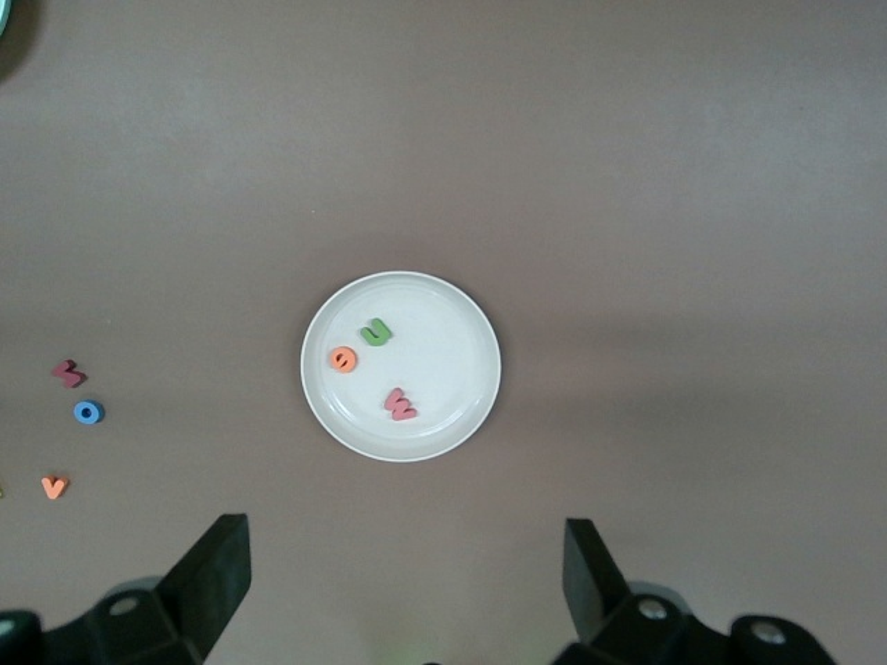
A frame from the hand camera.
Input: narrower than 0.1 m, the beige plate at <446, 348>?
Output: no
